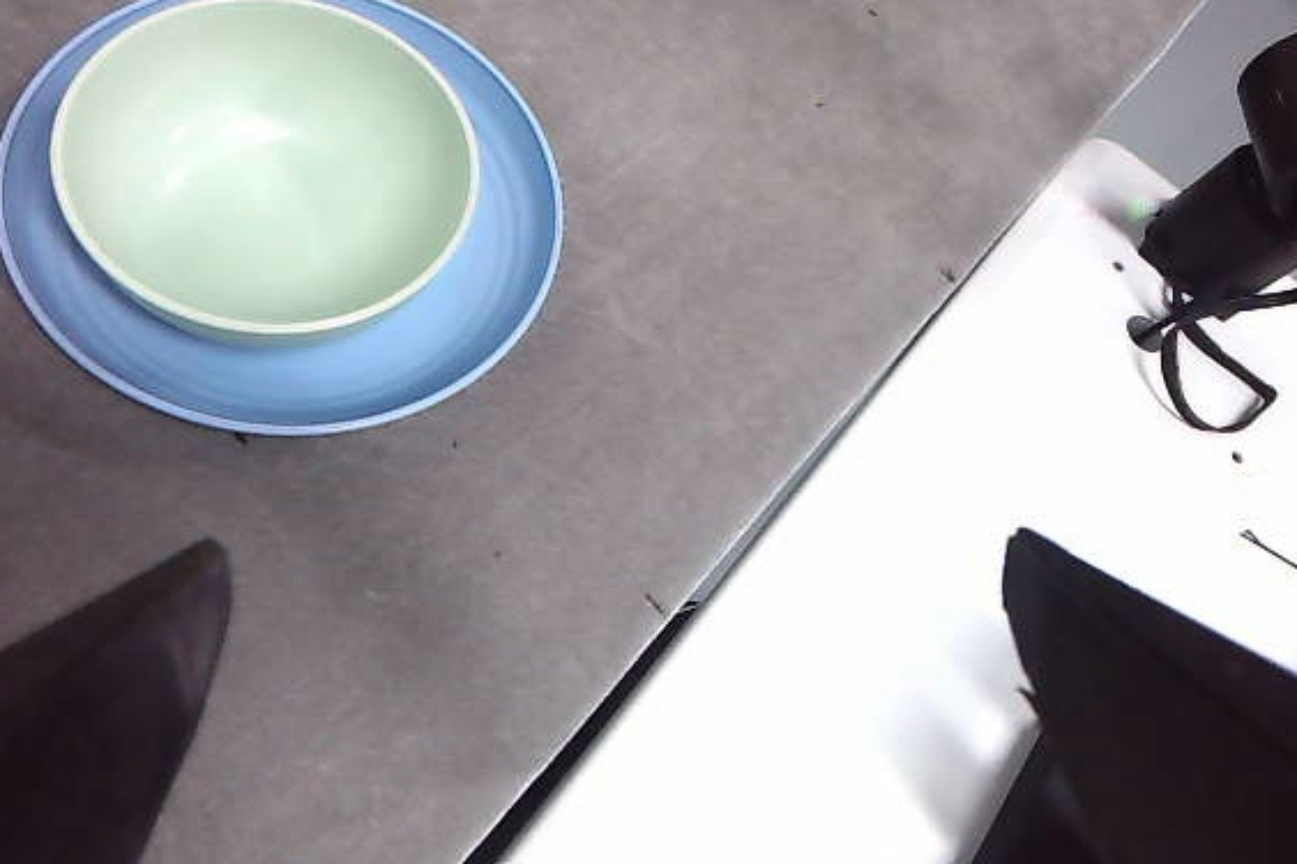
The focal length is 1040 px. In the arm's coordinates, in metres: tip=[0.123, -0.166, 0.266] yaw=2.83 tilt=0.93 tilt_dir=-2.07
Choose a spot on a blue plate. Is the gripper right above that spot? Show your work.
Blue plate: at (411, 358)
Where the gripper would land: (434, 813)
Offset right in the image ≈ -0.022 m
Offset up in the image ≈ 0.151 m
Image right, in the arm's axes = (cos(yaw), sin(yaw)) = (cos(2.83), sin(2.83)) = (-0.952, 0.307)
Image up, in the arm's axes = (-sin(yaw), cos(yaw)) = (-0.307, -0.952)
Move = offset right × image right + offset up × image up = -0.022 × (-0.952, 0.307) + 0.151 × (-0.307, -0.952) = (-0.025, -0.151) m
Goal = tip + move = (0.123, -0.166) + (-0.025, -0.151) = (0.098, -0.317) m
Length of the move = √((-0.025)² + (-0.151)²) = 0.153 m
Lined up (within 0.02 m)? 0.153 ≥ 0.02, so no
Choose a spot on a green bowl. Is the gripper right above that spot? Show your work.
Green bowl: at (268, 167)
Where the gripper would land: (434, 813)
Offset right in the image ≈ -0.085 m
Offset up in the image ≈ 0.226 m
Image right, in the arm's axes = (cos(yaw), sin(yaw)) = (cos(2.83), sin(2.83)) = (-0.952, 0.307)
Image up, in the arm's axes = (-sin(yaw), cos(yaw)) = (-0.307, -0.952)
Move = offset right × image right + offset up × image up = -0.085 × (-0.952, 0.307) + 0.226 × (-0.307, -0.952) = (0.012, -0.241) m
Goal = tip + move = (0.123, -0.166) + (0.012, -0.241) = (0.135, -0.407) m
Length of the move = √(0.012² + (-0.241)²) = 0.241 m
Lined up (within 0.02 m)? 0.241 ≥ 0.02, so no
